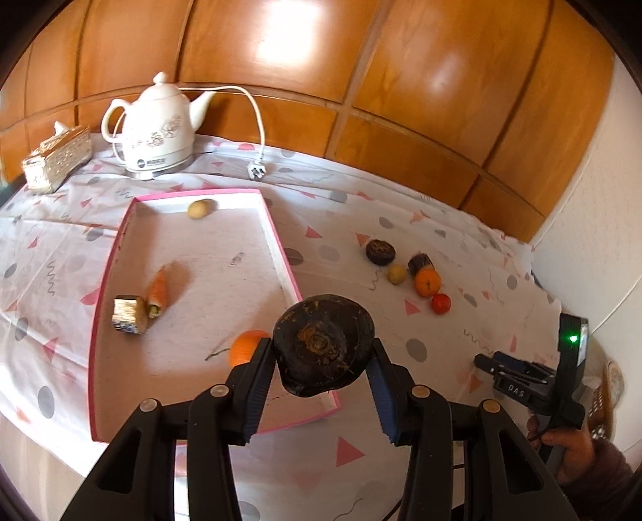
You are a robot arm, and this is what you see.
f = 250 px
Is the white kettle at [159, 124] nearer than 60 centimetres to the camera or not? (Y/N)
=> Y
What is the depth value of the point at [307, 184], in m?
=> 0.447 metres
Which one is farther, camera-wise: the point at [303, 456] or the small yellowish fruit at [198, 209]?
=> the small yellowish fruit at [198, 209]
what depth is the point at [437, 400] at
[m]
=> 0.065 metres
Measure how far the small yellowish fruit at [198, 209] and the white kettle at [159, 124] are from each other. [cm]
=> 20.2 centimetres
